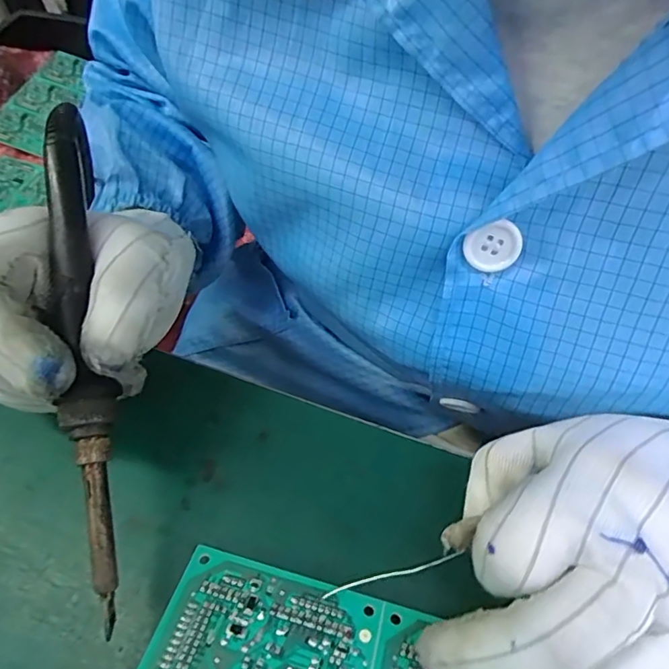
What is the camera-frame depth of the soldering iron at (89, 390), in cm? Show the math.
Edge pixels: (55, 105), (109, 640)
Physical size across the line of sight ≈ 19.7 cm
Size in pixels = √((109 − 55)² + (640 − 105)²) = 538 px
Focal length ≈ 520 px
Distance from the camera = focal length × physical size ÷ size in pixels = 520 × 19.7 ÷ 538 = 19.0 cm
